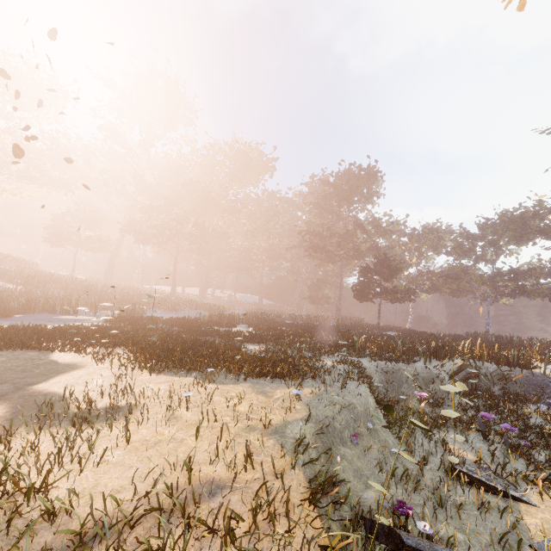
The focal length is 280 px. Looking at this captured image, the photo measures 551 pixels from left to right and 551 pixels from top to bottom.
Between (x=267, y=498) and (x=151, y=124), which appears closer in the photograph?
(x=267, y=498)

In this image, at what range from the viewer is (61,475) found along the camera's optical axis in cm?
368

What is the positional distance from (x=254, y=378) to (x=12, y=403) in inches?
213

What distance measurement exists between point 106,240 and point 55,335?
44270mm

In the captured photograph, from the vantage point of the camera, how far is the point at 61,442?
14.0 feet

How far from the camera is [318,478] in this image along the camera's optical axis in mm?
3863

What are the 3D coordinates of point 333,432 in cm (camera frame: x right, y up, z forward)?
(124, -336, 589)

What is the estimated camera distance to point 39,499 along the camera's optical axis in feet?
9.66

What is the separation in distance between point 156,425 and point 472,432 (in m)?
8.25

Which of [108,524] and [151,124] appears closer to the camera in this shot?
[108,524]

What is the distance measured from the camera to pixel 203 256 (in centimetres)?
7644

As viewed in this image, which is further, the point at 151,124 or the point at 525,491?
the point at 151,124

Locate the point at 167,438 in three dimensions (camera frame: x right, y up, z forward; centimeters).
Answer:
(-180, -272, 459)

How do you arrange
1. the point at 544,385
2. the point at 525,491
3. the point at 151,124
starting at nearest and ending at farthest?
1. the point at 525,491
2. the point at 544,385
3. the point at 151,124

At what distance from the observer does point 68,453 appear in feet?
13.9

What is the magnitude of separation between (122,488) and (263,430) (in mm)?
2006

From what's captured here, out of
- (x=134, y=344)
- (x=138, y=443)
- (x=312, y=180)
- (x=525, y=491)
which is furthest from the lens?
(x=312, y=180)

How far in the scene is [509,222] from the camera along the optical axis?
3700 centimetres

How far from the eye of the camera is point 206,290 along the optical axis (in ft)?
190

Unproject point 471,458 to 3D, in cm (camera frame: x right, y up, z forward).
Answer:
(462, -432, 650)

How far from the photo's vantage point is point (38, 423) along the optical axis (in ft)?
16.9

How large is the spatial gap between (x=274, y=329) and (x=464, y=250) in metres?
39.5

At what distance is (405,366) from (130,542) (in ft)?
37.0
